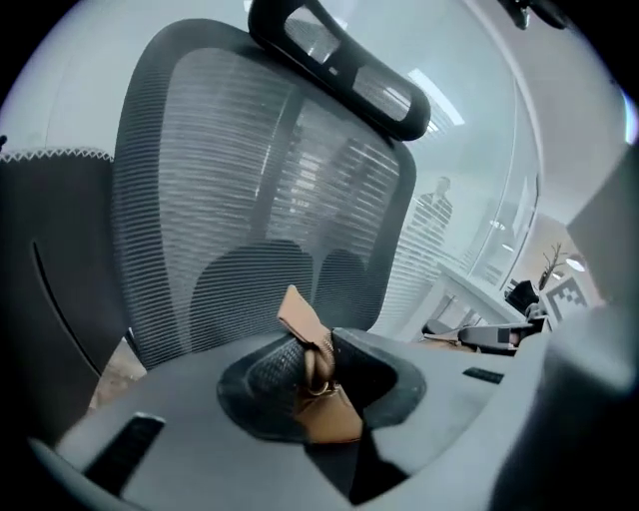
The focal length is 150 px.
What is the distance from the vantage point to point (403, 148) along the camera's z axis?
0.903 feet

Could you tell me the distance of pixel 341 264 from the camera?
0.27 meters

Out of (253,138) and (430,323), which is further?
(430,323)

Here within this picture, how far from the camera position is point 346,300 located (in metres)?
0.29

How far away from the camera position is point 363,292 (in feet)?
1.02

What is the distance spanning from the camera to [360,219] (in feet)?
0.91

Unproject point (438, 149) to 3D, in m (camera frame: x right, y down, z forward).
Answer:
(0.355, -0.318, 0.321)

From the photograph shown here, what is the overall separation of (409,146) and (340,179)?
0.26 meters

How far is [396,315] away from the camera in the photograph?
56.6 cm

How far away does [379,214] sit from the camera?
0.981 feet

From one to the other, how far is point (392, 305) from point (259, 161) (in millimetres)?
606

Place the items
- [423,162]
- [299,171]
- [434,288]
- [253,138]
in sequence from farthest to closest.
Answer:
[434,288]
[423,162]
[299,171]
[253,138]

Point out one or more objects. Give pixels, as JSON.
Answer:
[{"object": "bag", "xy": [324, 410]}]

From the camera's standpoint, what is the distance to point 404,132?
0.734ft

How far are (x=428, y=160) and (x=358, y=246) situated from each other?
35.0 cm

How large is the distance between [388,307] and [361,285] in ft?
1.05

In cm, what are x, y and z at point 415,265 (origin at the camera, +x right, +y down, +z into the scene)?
(35.0, 3.6, 49.2)

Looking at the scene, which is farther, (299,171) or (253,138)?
(299,171)
